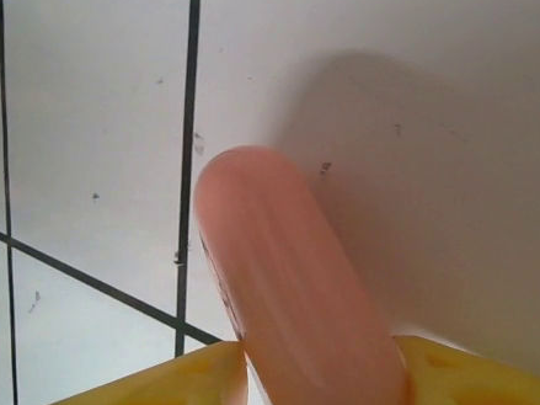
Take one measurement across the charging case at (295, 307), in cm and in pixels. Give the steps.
True size ~ 2.5 cm
Edge pixels: (238, 335), (359, 277)
Size in pixels = sqrt((359 - 238)**2 + (335 - 277)**2) = 134 px
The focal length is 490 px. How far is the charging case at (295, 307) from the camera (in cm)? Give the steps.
Depth = focal length * true size / size in pixels = 490 * 2.5 / 134 = 9.1 cm
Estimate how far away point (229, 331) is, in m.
0.14
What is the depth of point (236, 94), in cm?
12.3
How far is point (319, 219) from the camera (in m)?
0.09
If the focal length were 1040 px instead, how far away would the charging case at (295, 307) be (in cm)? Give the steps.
Depth = focal length * true size / size in pixels = 1040 * 2.5 / 134 = 19.4 cm
